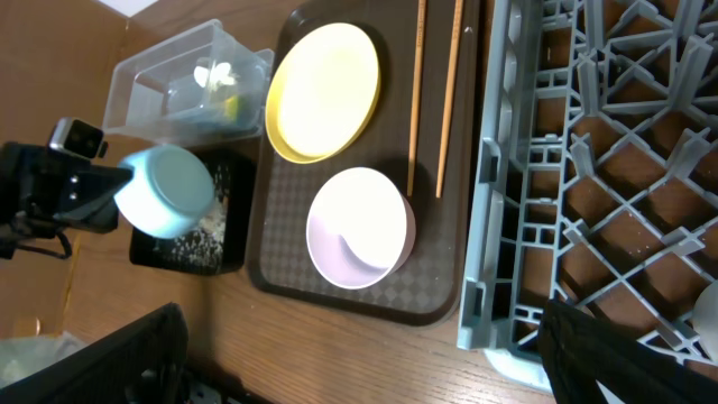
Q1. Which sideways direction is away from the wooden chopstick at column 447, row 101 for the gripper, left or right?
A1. left

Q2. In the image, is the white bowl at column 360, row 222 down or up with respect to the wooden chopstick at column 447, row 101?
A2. down

